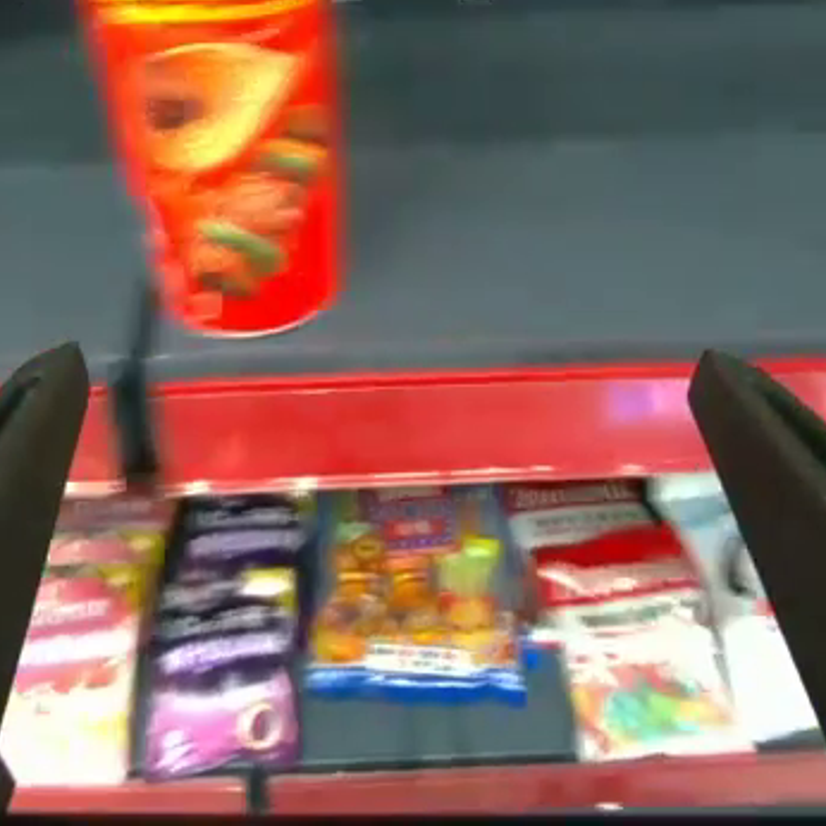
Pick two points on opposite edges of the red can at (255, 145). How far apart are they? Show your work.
Real size ≈ 6.2 cm
Edge pixels: (122, 154), (339, 140)
Size in pixels = sqrt((339 - 122)^2 + (154 - 140)^2) = 217 px
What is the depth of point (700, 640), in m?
0.58
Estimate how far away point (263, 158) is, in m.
0.21
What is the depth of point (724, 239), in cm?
29.4
